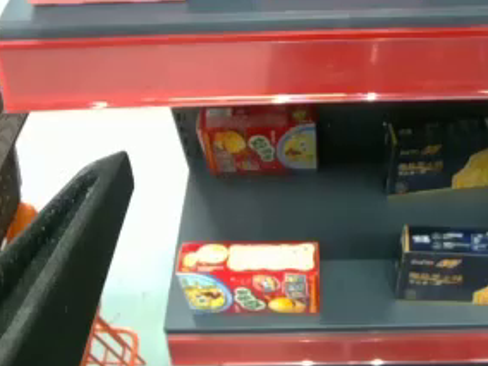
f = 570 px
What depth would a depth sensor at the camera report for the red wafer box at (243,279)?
574 millimetres.
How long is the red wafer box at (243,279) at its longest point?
142 millimetres.
